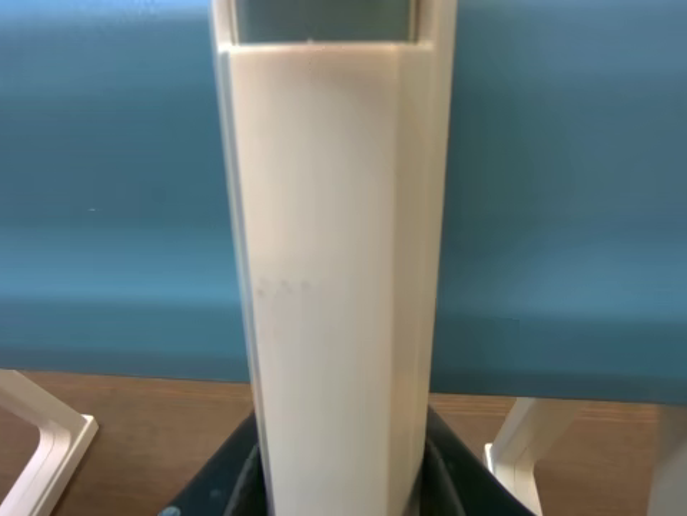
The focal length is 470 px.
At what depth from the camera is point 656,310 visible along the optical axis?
78 millimetres

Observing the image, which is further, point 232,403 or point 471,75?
point 232,403

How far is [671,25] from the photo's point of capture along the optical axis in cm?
6.6

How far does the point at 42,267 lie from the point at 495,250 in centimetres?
8.8

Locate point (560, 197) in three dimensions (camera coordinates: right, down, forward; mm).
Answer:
(35, -10, 76)

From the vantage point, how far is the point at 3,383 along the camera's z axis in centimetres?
25.3

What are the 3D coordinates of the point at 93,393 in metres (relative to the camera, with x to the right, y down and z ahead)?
(-0.193, 0.105, 0.359)

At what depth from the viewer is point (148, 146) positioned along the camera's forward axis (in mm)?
82

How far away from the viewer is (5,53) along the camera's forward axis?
0.260 feet

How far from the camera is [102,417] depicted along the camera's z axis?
342 mm

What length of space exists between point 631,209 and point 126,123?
85 millimetres

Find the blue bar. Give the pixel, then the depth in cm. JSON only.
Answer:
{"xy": [603, 215], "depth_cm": 7.6}

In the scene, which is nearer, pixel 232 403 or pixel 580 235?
pixel 580 235

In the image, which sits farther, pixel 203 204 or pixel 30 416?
pixel 30 416

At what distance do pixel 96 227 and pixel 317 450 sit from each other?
0.194ft

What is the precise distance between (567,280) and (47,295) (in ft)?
0.328

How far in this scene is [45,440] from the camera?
307 mm

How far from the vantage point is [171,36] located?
0.074 metres
